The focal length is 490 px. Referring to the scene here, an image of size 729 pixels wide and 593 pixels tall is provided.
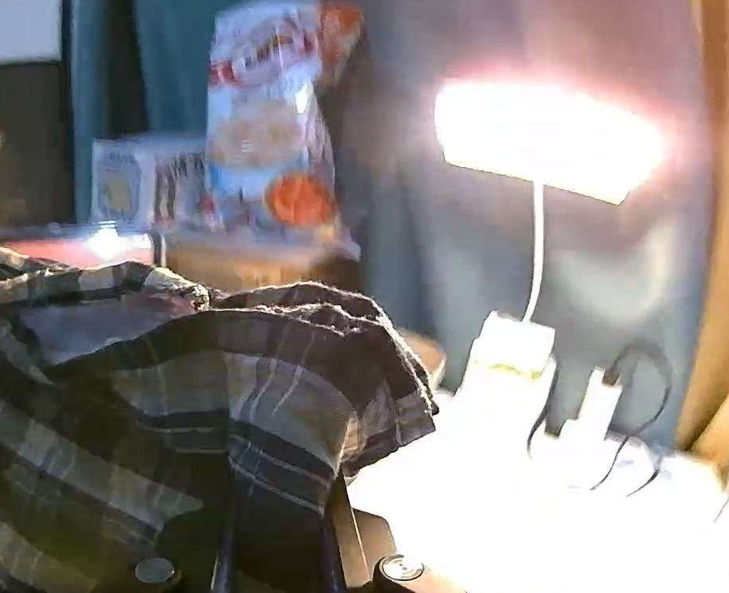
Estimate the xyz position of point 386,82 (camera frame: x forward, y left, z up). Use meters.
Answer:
(0.463, -0.028, 0.214)

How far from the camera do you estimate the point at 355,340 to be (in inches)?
4.18

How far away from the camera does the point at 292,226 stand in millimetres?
509

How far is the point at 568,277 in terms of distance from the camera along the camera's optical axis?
0.420 meters

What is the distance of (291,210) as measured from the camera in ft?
1.651

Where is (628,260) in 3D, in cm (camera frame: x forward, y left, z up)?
(37.0, -22.3, 3.5)

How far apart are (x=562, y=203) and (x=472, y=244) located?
4.32 inches

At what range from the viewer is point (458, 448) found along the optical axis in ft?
1.445

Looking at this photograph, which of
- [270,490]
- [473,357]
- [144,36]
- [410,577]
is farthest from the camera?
[144,36]

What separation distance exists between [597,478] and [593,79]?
1.078ft

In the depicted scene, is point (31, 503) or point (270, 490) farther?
point (31, 503)

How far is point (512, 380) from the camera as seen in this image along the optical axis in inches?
16.73

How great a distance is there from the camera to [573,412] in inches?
18.07

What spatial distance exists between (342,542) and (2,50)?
0.649m

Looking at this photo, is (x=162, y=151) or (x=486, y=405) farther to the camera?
(x=162, y=151)

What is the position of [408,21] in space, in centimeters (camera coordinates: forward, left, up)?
(41.7, -5.2, 26.0)

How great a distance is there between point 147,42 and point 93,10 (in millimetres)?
96

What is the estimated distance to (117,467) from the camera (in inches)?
4.61

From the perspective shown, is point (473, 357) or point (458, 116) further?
point (473, 357)

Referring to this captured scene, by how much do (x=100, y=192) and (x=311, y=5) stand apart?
0.337m

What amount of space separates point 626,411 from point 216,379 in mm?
444

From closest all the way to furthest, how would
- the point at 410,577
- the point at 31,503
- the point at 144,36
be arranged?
the point at 410,577, the point at 31,503, the point at 144,36

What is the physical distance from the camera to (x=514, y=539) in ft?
1.096
